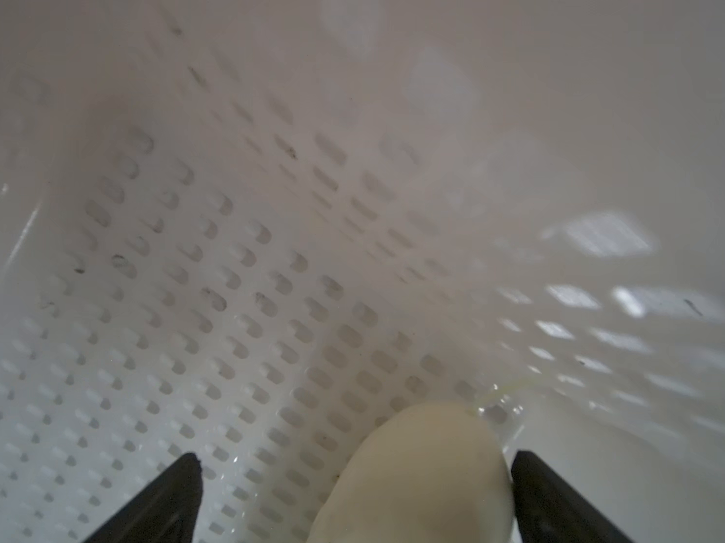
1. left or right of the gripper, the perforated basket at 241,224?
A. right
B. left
B
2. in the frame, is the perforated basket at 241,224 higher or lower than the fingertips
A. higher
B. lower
A
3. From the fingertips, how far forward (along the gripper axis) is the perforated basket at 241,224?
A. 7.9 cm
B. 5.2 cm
B
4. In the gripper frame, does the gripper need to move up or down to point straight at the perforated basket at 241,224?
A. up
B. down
A
